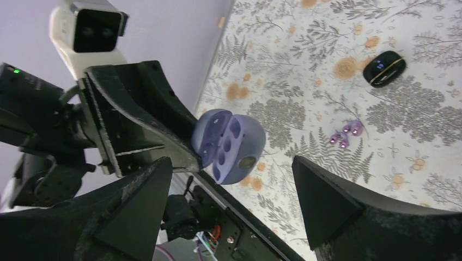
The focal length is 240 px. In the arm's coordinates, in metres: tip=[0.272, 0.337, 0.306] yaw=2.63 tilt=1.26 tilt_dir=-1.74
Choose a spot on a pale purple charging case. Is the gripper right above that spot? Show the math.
Pale purple charging case: at (228, 141)
Going straight down, the gripper lands at: (377, 176)
Gap right in the picture ≈ -0.022 m
Gap up in the picture ≈ 0.019 m
Picture right, in the arm's axes = (cos(yaw), sin(yaw)) = (cos(2.63), sin(2.63)) = (-0.872, 0.490)
Picture up, in the arm's axes = (-sin(yaw), cos(yaw)) = (-0.490, -0.872)
Move = gap right × picture right + gap up × picture up = -0.022 × (-0.872, 0.490) + 0.019 × (-0.490, -0.872) = (0.010, -0.027) m
New position = tip + move = (0.272, 0.337) + (0.010, -0.027) = (0.282, 0.310) m
Length of the move = √(0.010² + (-0.027)²) = 0.029 m
Lined up (within 0.02 m)? 0.029 ≥ 0.02, so no
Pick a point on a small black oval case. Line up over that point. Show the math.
Small black oval case: at (385, 68)
Going straight down, the gripper lands at: (377, 176)
Gap right in the picture ≈ 0.038 m
Gap up in the picture ≈ 0.155 m
Picture right, in the arm's axes = (cos(yaw), sin(yaw)) = (cos(2.63), sin(2.63)) = (-0.872, 0.490)
Picture up, in the arm's axes = (-sin(yaw), cos(yaw)) = (-0.490, -0.872)
Move = gap right × picture right + gap up × picture up = 0.038 × (-0.872, 0.490) + 0.155 × (-0.490, -0.872) = (-0.109, -0.117) m
New position = tip + move = (0.272, 0.337) + (-0.109, -0.117) = (0.163, 0.220) m
Length of the move = √((-0.109)² + (-0.117)²) = 0.160 m
Already lined up (within 0.02 m)? 0.160 ≥ 0.02, so no
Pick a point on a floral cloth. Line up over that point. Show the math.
Floral cloth: at (299, 47)
Going straight down, the gripper lands at: (377, 176)
Gap right in the picture ≈ -0.108 m
Gap up in the picture ≈ 0.265 m
Picture right, in the arm's axes = (cos(yaw), sin(yaw)) = (cos(2.63), sin(2.63)) = (-0.872, 0.490)
Picture up, in the arm's axes = (-sin(yaw), cos(yaw)) = (-0.490, -0.872)
Move = gap right × picture right + gap up × picture up = -0.108 × (-0.872, 0.490) + 0.265 × (-0.490, -0.872) = (-0.036, -0.284) m
New position = tip + move = (0.272, 0.337) + (-0.036, -0.284) = (0.236, 0.053) m
Length of the move = √((-0.036)² + (-0.284)²) = 0.286 m
Already lined up (within 0.02 m)? 0.286 ≥ 0.02, so no
